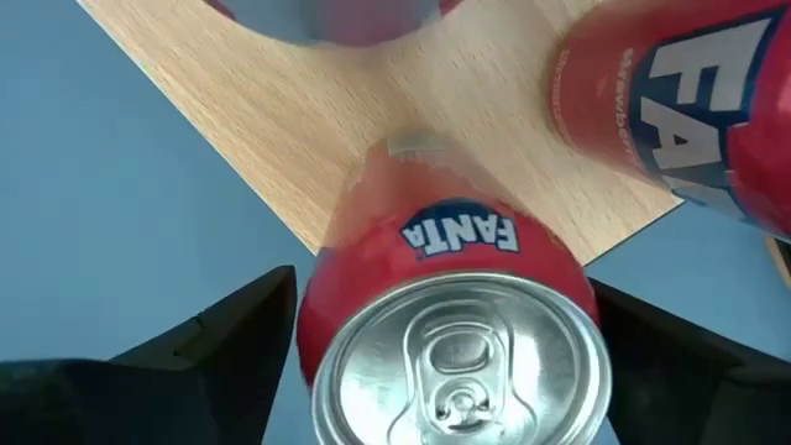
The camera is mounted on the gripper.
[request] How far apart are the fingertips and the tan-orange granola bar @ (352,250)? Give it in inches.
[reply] No tan-orange granola bar in this image
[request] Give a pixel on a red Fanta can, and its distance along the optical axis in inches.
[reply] (457,334), 2.8 inches
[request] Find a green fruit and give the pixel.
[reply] No green fruit visible
